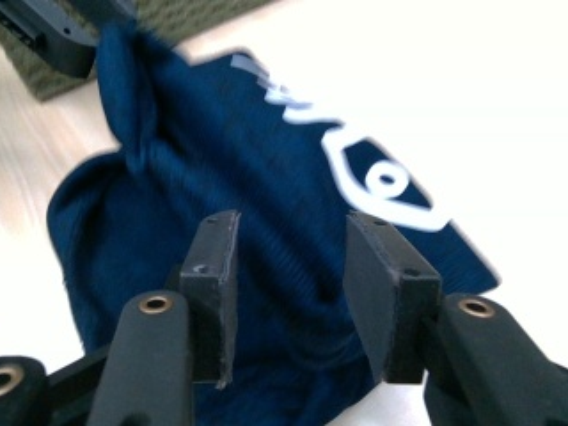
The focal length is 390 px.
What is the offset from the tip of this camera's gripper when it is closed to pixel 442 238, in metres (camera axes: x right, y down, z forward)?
(0.073, 0.005, 0.071)

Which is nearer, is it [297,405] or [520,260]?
[297,405]

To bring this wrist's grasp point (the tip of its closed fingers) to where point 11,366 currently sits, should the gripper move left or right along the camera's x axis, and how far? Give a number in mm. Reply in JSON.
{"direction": "left", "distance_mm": 41}

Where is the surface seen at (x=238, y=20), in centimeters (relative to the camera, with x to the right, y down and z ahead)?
(-4.7, -19.9, 39.4)

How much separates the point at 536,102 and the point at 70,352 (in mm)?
356

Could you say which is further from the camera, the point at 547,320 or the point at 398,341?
the point at 547,320

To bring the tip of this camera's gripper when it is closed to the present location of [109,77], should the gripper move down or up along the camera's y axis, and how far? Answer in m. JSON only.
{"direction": "up", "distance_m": 0.067}

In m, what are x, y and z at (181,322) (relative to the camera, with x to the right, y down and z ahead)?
(-0.017, 0.018, 0.062)

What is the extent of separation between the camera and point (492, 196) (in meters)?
0.250

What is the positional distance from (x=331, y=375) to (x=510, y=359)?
118 mm

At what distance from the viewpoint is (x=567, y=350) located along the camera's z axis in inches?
7.69

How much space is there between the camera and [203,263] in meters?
0.074

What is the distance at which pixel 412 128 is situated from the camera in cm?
28.8

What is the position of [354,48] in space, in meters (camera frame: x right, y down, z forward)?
(0.062, -0.148, 0.352)

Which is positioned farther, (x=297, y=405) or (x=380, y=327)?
(x=297, y=405)

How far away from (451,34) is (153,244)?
32.4cm

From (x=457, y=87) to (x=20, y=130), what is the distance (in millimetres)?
357

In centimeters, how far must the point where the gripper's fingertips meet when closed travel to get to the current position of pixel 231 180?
7.4

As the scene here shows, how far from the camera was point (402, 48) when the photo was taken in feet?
1.150

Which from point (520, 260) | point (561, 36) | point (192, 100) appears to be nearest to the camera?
point (192, 100)

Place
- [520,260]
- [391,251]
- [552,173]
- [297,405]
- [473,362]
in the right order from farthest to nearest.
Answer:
1. [552,173]
2. [520,260]
3. [297,405]
4. [391,251]
5. [473,362]

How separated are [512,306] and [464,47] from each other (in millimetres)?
242

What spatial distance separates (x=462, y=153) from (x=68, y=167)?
281 millimetres

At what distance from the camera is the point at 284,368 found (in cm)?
16.7

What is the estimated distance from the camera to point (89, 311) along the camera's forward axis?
0.189 meters

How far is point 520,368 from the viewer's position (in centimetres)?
5.7

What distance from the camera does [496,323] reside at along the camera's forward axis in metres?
0.067
